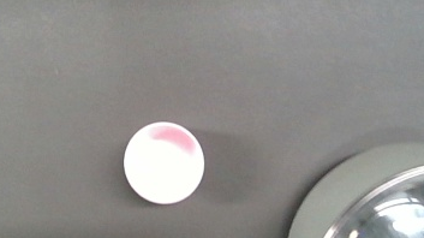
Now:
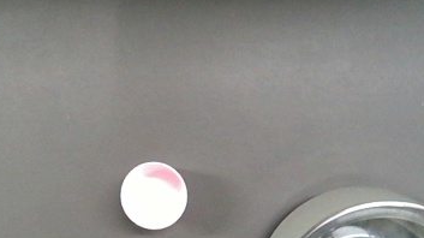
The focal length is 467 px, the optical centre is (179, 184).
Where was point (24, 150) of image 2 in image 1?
[7, 114]
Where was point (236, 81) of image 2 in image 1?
[256, 19]
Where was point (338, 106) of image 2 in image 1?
[380, 46]
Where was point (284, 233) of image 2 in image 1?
[320, 202]
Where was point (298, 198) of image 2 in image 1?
[332, 158]
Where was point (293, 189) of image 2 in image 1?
[326, 147]
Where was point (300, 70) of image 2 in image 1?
[335, 3]
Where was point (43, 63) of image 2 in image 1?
[22, 6]
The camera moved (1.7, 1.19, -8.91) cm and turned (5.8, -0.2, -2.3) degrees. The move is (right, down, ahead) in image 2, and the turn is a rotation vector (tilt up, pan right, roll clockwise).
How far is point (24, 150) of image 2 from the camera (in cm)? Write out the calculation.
Same point in image 1: (7, 114)
Lens distortion: small
Without the rotation = (7, 114) rotated by (-5.8, 0.2, 2.3) degrees = (13, 155)
Disparity in x = 13 - 24 = -11 px
Pixels from centre = 13 - 179 = -166 px
Depth = (focal length * move right - pixels from centre * move ahead) / disparity = (467 * 1.7 - (-166) * (-8.91)) / (-11) = (793.9 - 1479.06) / (-11) = -685.16 / (-11) = 62.3 cm
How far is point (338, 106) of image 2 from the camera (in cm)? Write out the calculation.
Same point in image 1: (380, 46)
Lens distortion: small
Without the rotation = (380, 46) rotated by (-5.8, 0.2, 2.3) degrees = (382, 104)
Disparity in x = 382 - 338 = 44 px
Pixels from centre = 382 - 179 = 203 px
Depth = (focal length * move right - pixels from centre * move ahead) / disparity = (467 * 1.7 - 203 * (-8.91)) / 44 = (793.9 - (-1808.73)) / 44 = 2602.63 / 44 = 59.2 cm
